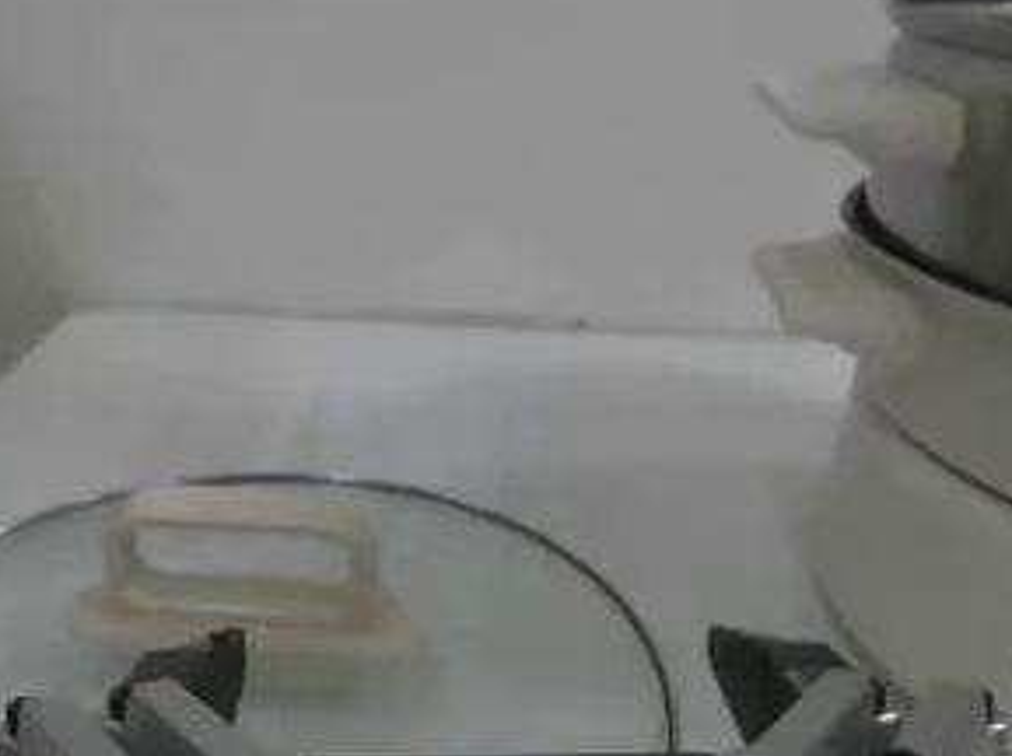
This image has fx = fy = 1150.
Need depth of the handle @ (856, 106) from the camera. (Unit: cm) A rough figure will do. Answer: The camera is 34 cm from the handle @ (856, 106).
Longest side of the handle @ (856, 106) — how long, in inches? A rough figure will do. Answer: 2 in end to end.
